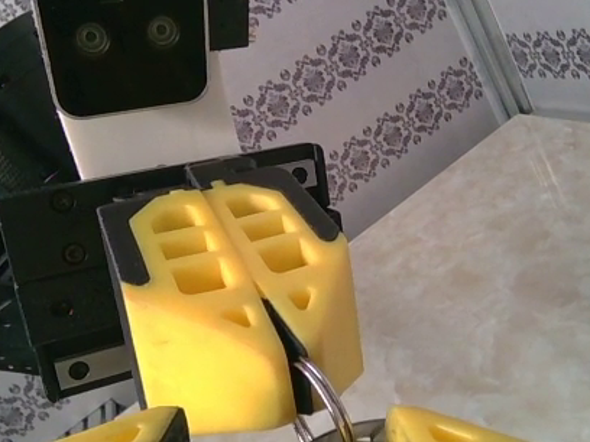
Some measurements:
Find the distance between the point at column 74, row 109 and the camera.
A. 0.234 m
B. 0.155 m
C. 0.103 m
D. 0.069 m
B
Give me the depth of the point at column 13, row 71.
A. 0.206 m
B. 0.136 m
A
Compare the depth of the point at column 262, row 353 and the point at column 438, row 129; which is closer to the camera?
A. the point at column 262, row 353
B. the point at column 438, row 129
A
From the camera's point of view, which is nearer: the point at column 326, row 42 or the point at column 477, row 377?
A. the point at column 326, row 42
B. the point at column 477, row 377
B
